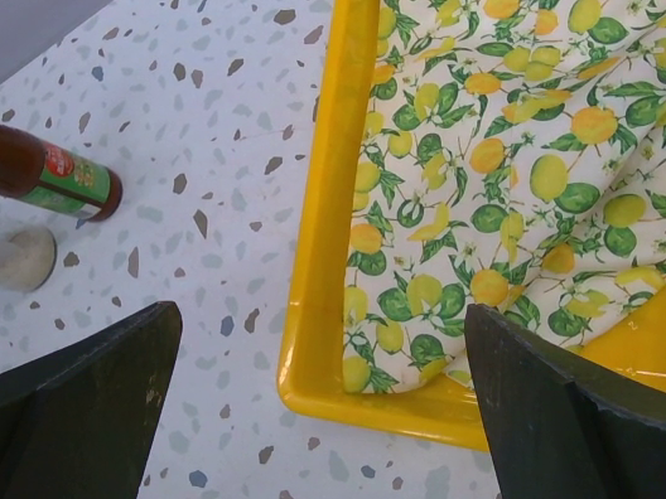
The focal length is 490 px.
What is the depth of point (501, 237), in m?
0.278
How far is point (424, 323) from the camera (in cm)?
29.5
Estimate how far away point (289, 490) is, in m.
0.341
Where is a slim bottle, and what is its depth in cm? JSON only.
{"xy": [3, 159], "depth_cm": 34.8}
